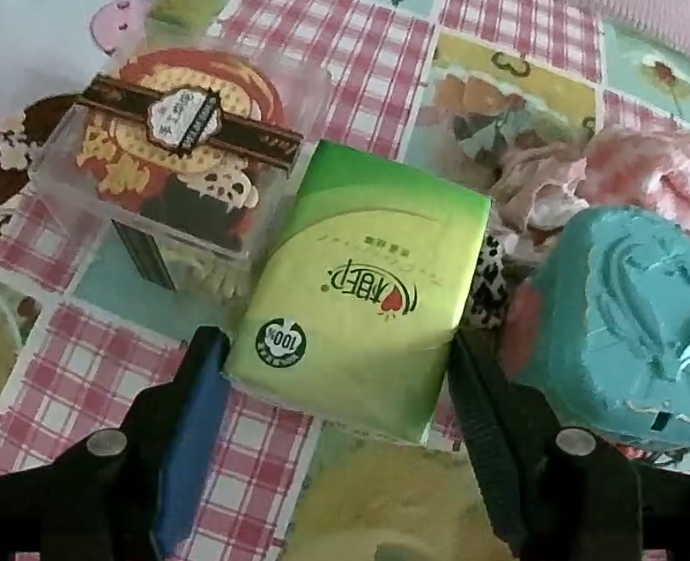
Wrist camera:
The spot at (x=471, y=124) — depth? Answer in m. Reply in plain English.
The spot at (x=471, y=124) appears at a camera distance of 0.289 meters.
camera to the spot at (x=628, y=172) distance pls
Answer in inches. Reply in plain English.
Measured from the camera, the spot at (x=628, y=172) is 9.4 inches away.
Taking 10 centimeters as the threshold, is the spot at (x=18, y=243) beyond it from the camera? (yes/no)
yes
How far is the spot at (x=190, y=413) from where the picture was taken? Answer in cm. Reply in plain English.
The spot at (x=190, y=413) sits 8.9 centimeters from the camera.
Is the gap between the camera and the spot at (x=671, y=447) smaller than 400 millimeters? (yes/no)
yes
